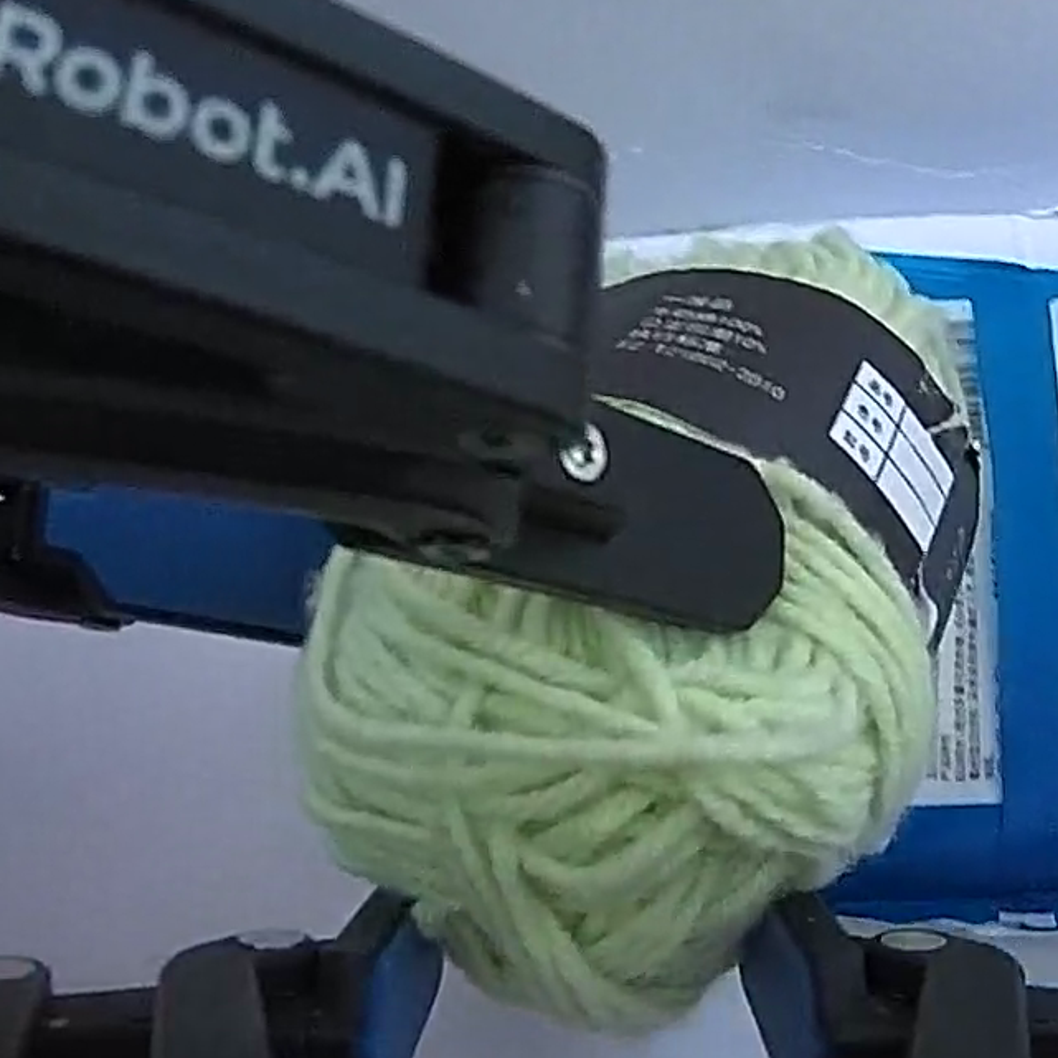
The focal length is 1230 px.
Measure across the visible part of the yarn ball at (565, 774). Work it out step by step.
Physical size ≈ 6.0 cm
Edge pixels: (324, 829), (931, 691)
Size in pixels = √((931 - 324)² + (829 - 691)²) = 622 px
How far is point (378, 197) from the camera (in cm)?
5.9
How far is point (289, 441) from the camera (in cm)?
7.1
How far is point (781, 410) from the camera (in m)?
0.139
